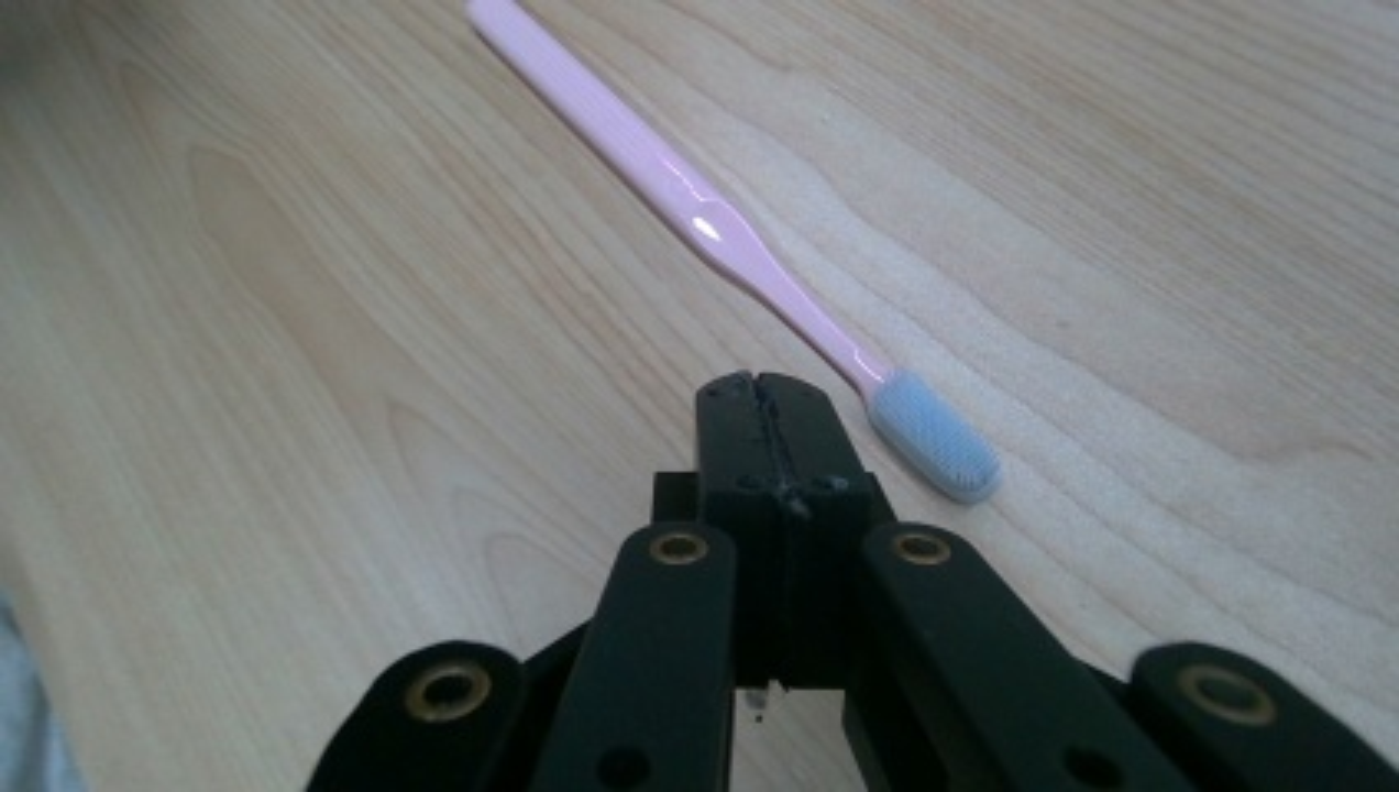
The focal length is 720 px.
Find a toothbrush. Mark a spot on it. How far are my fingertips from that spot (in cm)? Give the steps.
Where the fingertips would meet: pixel (754, 437), depth ≈ 11.2 cm
Toothbrush: pixel (938, 443), depth ≈ 13.6 cm
Ahead = object depth - fingertip depth = 13.6 - 11.2 = 2.4 cm
Right of the fingertips ≈ 3.7 cm
Down from the fingertips ≈ 0.3 cm
Distance = sqrt(ahead^2 + right^2 + down^2) = sqrt(2.4^2 + 3.7^2 + 0.3^2) = 4.4 cm
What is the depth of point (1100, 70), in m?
0.150
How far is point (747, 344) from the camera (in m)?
0.159
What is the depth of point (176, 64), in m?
0.243
